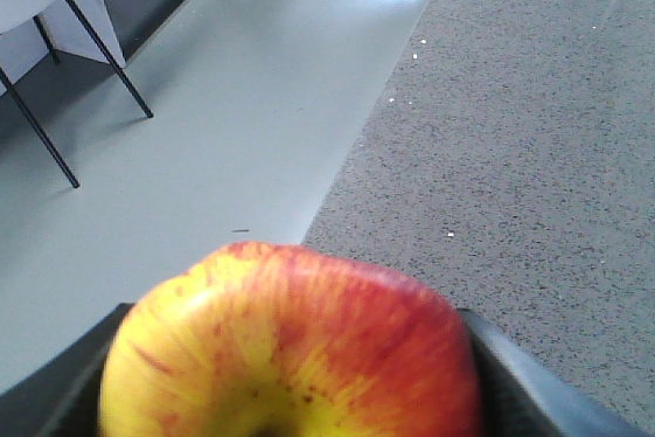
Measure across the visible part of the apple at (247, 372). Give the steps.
Actual size ≈ 5.9 cm
Edges: (104, 372), (474, 372)
Apparent size = 474 - 104 = 370 px
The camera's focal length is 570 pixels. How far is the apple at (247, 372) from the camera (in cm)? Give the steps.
Distance from the camera = focal length × actual size / apparent size = 570 × 5.9 / 370 = 9.1 cm
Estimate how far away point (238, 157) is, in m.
1.842
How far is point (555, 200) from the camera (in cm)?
57.6
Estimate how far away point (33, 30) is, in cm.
211.7
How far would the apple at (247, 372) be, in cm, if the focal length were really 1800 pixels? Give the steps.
Distance from the camera = focal length × actual size / apparent size = 1800 × 5.9 / 370 = 28.7 cm
